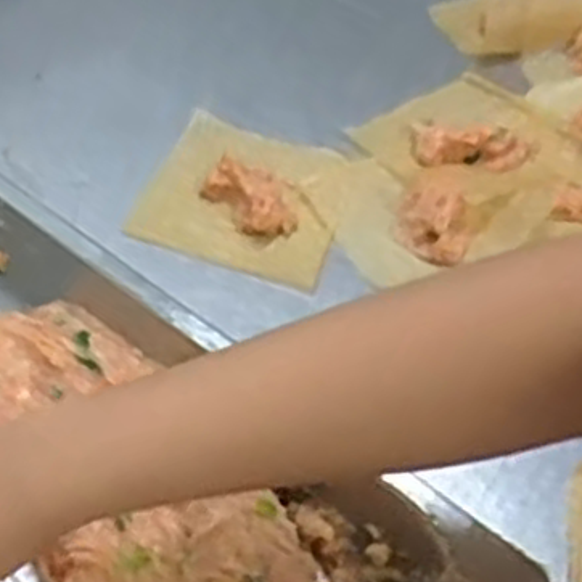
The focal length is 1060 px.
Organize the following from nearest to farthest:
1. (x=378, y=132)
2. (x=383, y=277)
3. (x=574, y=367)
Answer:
(x=574, y=367)
(x=383, y=277)
(x=378, y=132)

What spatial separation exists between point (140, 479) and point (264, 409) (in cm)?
5.1

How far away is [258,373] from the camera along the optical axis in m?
0.37

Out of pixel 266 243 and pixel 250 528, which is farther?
pixel 266 243

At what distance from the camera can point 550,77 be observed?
0.75 meters

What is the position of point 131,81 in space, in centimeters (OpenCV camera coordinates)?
(-10.8, -14.2, 71.7)

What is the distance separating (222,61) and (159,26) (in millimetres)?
57

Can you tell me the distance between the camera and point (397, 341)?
1.166 feet

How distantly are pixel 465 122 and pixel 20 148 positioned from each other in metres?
0.29

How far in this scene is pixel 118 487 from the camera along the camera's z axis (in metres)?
0.37

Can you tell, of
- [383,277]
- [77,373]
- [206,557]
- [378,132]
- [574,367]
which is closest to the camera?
[574,367]

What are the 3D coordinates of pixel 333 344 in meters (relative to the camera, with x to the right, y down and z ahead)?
(0.014, 0.018, 0.362)

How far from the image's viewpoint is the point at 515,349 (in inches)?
13.58

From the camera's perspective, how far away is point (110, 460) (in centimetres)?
36.8

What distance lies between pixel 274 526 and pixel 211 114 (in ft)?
1.05

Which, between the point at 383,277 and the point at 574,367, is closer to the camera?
the point at 574,367

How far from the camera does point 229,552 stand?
44.0cm

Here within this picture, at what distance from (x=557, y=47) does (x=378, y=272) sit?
0.801ft

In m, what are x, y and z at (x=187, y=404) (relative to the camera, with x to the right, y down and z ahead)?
(-0.036, 0.040, 0.369)

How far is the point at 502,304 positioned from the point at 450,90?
41.0 centimetres

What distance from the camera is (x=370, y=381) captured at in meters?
0.36

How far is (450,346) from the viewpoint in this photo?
35.0 centimetres

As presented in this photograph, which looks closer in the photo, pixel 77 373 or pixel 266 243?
pixel 77 373
